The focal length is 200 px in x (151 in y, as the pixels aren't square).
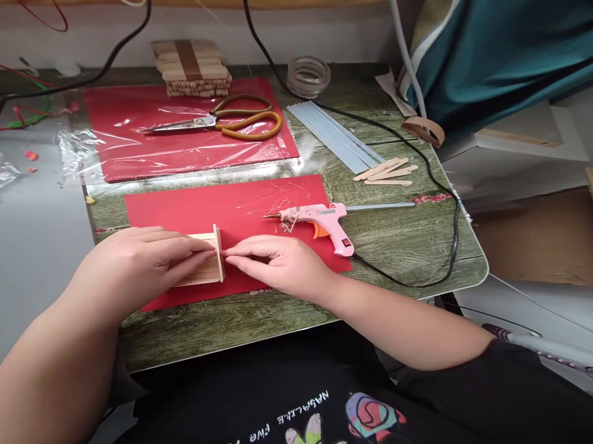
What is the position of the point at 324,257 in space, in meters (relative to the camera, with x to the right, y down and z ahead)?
(0.043, 0.072, 0.307)

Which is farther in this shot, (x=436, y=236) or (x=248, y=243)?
(x=436, y=236)

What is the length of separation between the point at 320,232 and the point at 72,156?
1.249ft

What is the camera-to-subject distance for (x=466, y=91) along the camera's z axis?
0.414 metres

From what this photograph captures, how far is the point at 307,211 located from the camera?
0.288m

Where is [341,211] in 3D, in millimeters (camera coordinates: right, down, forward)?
(66, -21, 305)

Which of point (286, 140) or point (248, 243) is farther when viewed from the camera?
point (286, 140)

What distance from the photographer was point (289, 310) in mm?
272

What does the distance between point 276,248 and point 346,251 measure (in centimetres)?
12.2

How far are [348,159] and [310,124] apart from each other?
0.354 feet

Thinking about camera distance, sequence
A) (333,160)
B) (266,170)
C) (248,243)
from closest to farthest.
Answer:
(248,243) < (266,170) < (333,160)

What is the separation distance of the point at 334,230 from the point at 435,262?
0.646 feet

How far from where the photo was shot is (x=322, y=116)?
0.366 meters

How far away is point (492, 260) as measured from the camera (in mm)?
818

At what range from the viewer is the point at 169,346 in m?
0.227

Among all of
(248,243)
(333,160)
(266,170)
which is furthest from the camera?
(333,160)

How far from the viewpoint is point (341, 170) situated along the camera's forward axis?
1.150ft

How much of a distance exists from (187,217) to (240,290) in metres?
0.157

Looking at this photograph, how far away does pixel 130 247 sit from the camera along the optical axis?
6.19 inches

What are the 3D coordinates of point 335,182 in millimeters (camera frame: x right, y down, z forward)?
(64, -88, 342)

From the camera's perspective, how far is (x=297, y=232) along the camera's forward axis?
0.998 feet

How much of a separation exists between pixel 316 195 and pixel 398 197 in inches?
5.90

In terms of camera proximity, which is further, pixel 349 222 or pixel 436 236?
pixel 436 236
